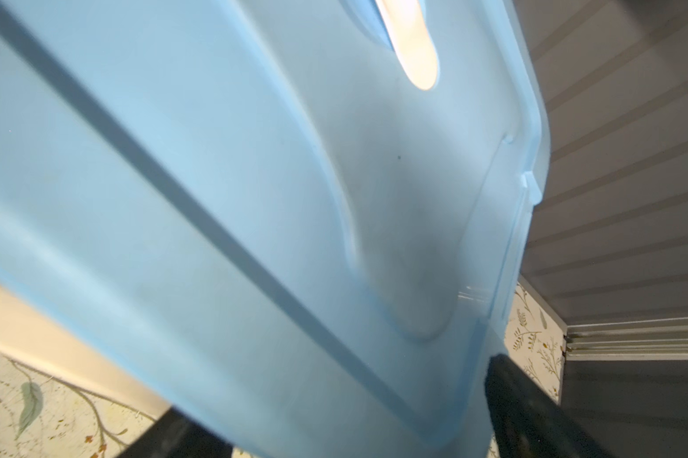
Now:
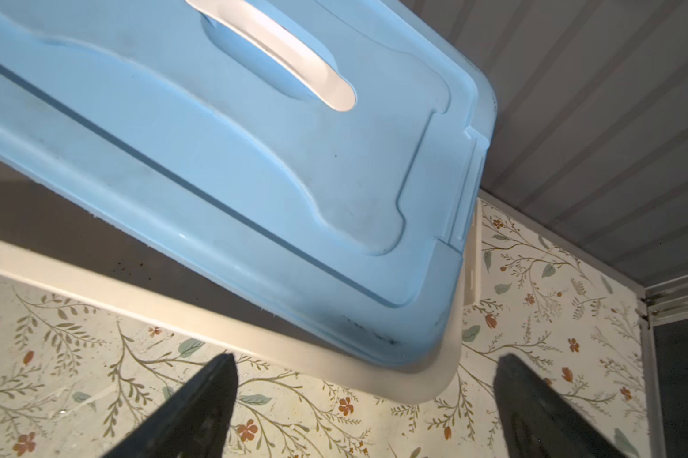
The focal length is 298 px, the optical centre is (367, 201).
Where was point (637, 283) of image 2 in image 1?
[562, 320]
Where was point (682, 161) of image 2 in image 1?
[645, 228]
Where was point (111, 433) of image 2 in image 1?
out of view
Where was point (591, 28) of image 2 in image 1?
[622, 76]
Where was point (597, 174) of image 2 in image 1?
[568, 218]
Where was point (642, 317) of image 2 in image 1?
[562, 353]
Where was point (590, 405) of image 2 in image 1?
hidden
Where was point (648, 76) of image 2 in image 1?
[652, 142]
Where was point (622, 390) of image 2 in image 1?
hidden
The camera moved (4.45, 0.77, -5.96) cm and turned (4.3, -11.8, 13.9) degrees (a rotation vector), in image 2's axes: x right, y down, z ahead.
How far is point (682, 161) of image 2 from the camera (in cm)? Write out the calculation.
Match in image 1: (645, 228)
Lens distortion: small
Corrected for the turn = (645, 228) rotated by (-4.3, 11.8, -13.9) degrees = (790, 166)
Parallax in x = 790 - 682 = 108 px
Pixels from centre = 790 - 367 = 423 px
Depth = (focal length * move right - pixels from centre * move ahead) / parallax = (298 * 4.45 - 423 * (-5.96)) / 108 = (1326.1 - (-2521.08)) / 108 = 3847.18 / 108 = 35.6 cm
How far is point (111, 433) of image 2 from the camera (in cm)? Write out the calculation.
Match in image 1: out of view, so can't triangulate
Estimated depth ~ 24.5 cm
